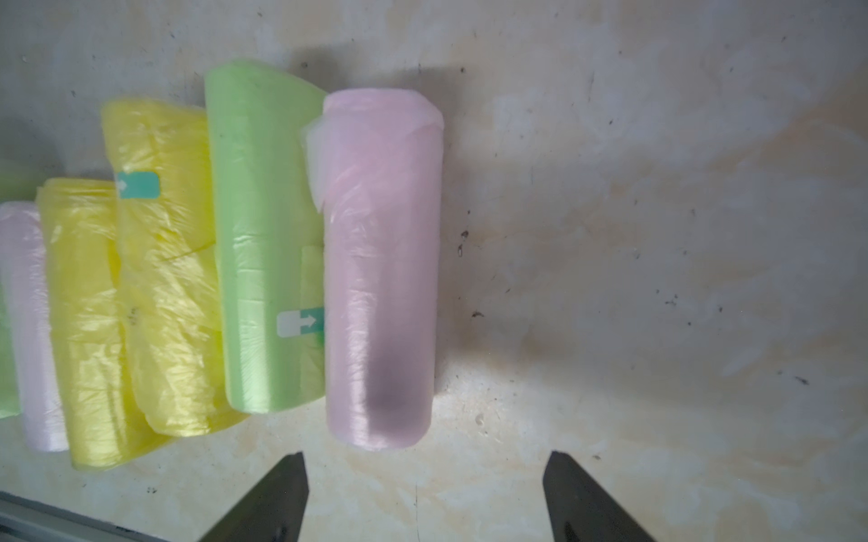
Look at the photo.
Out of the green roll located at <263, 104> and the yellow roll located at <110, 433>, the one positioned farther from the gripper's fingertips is the yellow roll.
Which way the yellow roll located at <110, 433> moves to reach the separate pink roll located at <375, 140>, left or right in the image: right.
